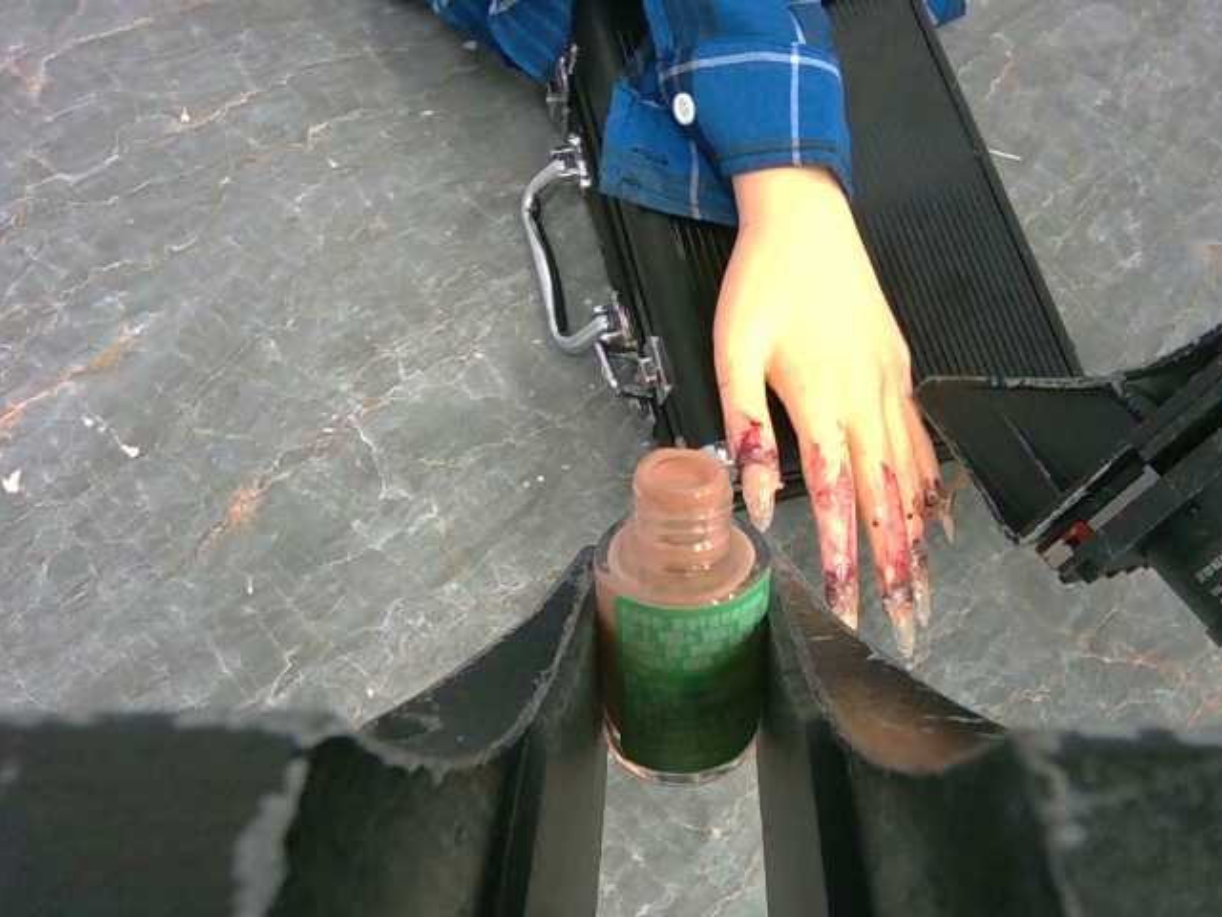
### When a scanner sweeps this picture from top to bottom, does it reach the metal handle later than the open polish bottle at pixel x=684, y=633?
no

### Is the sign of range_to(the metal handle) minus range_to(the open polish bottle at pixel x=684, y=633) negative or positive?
positive

